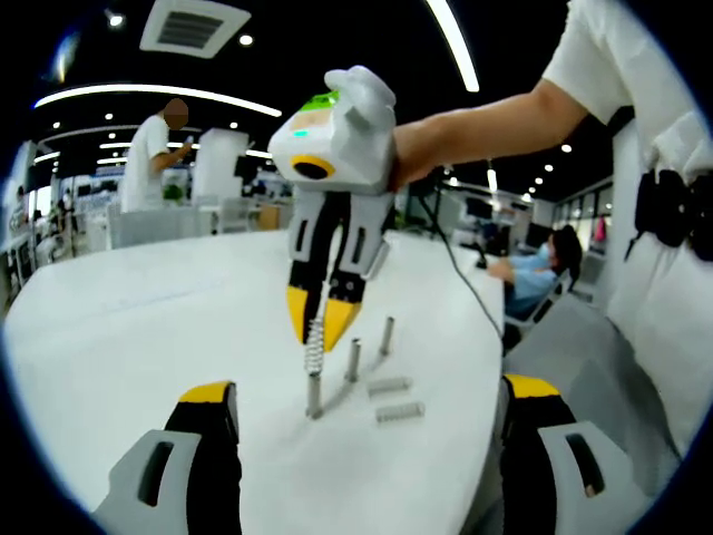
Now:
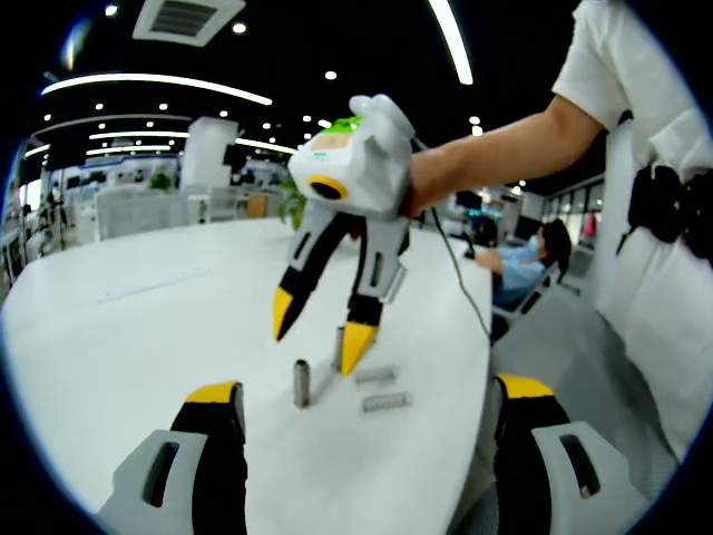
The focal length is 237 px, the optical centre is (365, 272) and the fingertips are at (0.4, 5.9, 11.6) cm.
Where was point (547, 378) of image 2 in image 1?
[554, 380]
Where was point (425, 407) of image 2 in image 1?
[437, 417]
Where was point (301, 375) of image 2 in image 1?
[314, 385]
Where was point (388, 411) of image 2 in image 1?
[401, 421]
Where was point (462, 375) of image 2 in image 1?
[475, 384]
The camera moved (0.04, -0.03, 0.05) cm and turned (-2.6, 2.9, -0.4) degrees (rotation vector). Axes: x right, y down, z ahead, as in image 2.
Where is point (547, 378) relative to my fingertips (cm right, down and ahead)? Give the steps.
Match in image 1: (554, 380)
Lens distortion: too large to triangulate
Estimated depth ≈ 20.4 cm
Right of the camera ≈ 22.3 cm
Down from the camera ≈ 13.0 cm
Offset = (right, down, depth) − fingertips = (22.3, 13.0, 20.4) − (0.4, 5.9, 11.6) = (21.9, 7.1, 8.8) cm
Between the fingers? no
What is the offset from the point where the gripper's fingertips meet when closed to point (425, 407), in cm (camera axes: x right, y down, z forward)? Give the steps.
Match in image 1: (437, 417)
Lens distortion: too large to triangulate
Estimated depth ≈ 22.8 cm
Right of the camera ≈ 6.7 cm
Down from the camera ≈ 15.0 cm
Offset = (right, down, depth) − fingertips = (6.7, 15.0, 22.8) − (0.4, 5.9, 11.6) = (6.3, 9.1, 11.2) cm
Between the fingers? no
